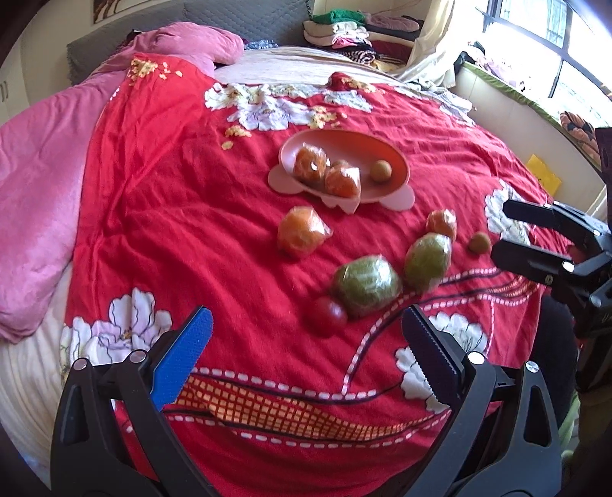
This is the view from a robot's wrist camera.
- Camera distance of pixel (451, 311) (centimetres)? Return JSON.
- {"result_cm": 17.9}
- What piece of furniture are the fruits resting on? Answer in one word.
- Bed
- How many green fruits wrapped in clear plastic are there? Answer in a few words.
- Two green fruits
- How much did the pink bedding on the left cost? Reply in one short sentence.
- I can't tell its price from the photo.
